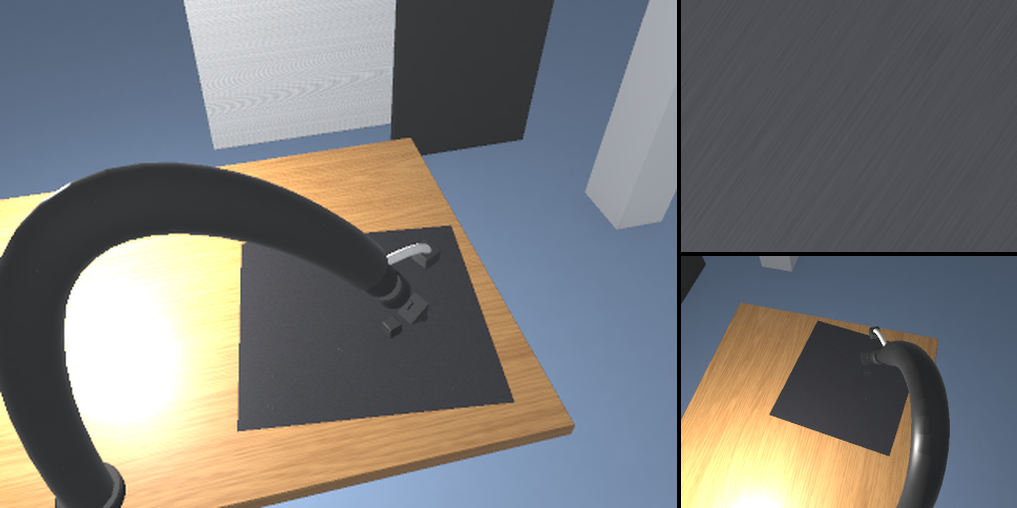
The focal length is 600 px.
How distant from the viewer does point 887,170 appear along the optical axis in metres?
0.168

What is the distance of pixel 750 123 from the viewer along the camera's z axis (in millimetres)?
177

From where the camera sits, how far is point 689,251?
6.89 inches

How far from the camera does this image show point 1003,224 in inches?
6.27

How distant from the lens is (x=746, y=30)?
0.181 m

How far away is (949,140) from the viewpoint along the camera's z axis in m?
0.165

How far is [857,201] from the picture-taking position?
16.8cm
